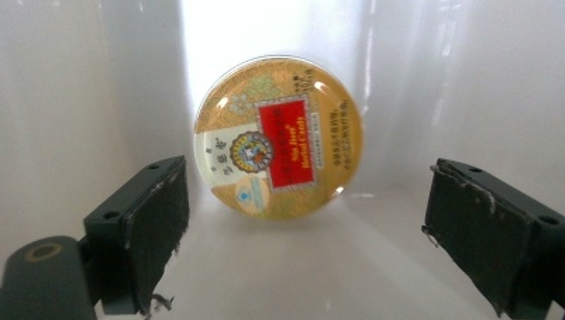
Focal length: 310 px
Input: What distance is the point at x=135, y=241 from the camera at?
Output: Its depth is about 2.6 in.
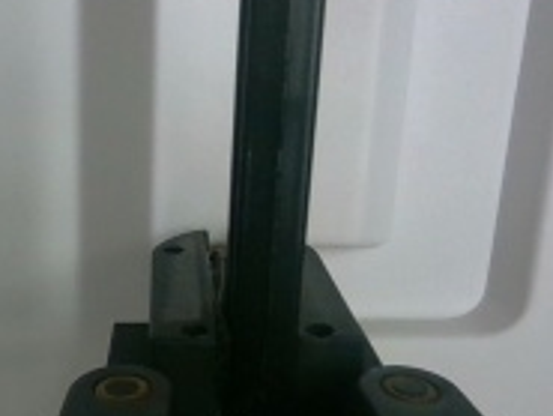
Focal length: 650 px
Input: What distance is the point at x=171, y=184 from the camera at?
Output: Its depth is about 6.5 in.
